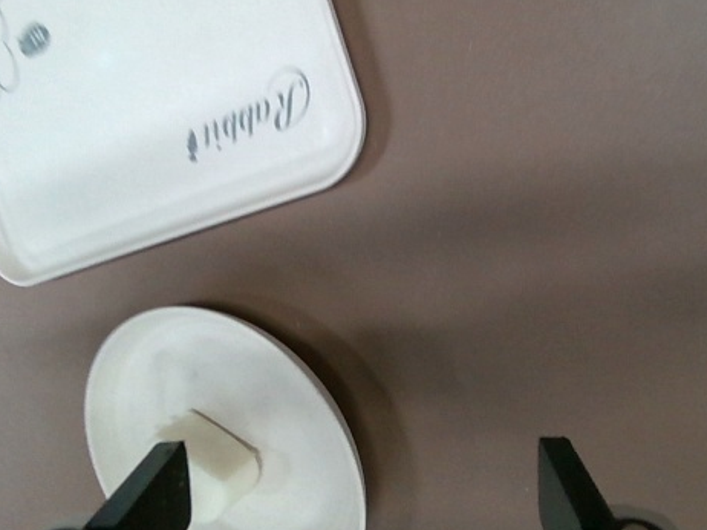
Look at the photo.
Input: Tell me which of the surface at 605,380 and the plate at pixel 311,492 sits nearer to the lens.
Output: the surface at 605,380
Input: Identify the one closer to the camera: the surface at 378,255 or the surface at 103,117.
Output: the surface at 378,255
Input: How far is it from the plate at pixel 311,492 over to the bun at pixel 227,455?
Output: roughly 5.5 centimeters
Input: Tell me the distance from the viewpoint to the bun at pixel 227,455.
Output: roughly 36.5 centimeters
